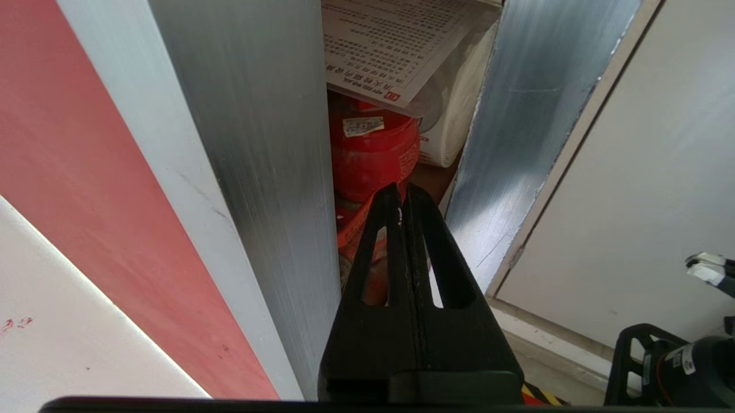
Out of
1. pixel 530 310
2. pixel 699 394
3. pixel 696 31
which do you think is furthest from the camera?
pixel 530 310

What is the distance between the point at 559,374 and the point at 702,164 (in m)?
0.985

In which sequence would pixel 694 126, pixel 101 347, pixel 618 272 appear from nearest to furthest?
pixel 101 347, pixel 694 126, pixel 618 272

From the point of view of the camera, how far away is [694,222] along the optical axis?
2.642ft

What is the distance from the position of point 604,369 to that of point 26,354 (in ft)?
5.064

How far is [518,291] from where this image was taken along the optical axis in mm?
1210

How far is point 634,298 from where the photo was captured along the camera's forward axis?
1035 mm

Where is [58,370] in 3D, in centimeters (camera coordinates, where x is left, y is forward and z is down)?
(21.6, 26.3, 11.2)

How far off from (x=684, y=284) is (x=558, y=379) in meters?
0.646

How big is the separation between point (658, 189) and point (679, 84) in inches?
9.33

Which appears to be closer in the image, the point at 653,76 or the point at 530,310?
the point at 653,76

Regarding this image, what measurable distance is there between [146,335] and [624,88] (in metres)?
0.822

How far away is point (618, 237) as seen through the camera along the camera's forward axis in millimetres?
912

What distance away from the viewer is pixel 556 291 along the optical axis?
3.742 feet

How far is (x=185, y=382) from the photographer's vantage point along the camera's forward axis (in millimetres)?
381

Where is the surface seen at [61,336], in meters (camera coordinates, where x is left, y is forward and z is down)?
(0.210, 0.257, 0.086)

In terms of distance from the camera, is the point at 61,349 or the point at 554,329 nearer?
the point at 61,349

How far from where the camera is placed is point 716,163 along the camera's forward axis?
2.328 feet

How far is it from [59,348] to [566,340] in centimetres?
140.9

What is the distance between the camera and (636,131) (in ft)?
2.379

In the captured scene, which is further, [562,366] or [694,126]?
[562,366]

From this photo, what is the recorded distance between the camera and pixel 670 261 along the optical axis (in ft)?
2.960

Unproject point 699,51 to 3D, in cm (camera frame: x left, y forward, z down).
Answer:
(-54.1, 60.5, -26.1)
